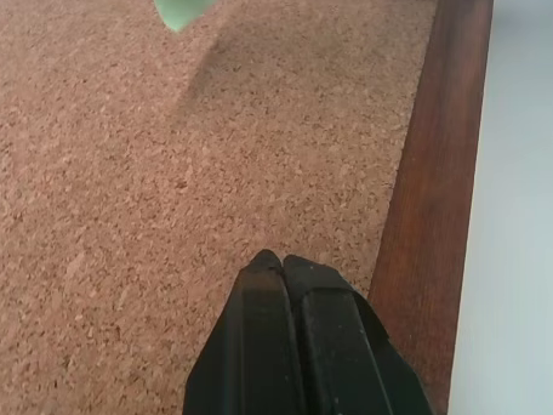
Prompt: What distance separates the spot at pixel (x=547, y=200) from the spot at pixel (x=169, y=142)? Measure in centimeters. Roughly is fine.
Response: 11

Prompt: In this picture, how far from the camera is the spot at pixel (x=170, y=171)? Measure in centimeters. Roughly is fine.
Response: 13

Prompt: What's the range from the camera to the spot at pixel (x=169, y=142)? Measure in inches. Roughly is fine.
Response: 6

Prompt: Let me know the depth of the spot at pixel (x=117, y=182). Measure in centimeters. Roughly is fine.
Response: 13

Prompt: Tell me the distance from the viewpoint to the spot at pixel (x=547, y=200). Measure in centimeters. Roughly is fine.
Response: 13

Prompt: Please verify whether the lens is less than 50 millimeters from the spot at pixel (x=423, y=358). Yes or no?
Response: No.

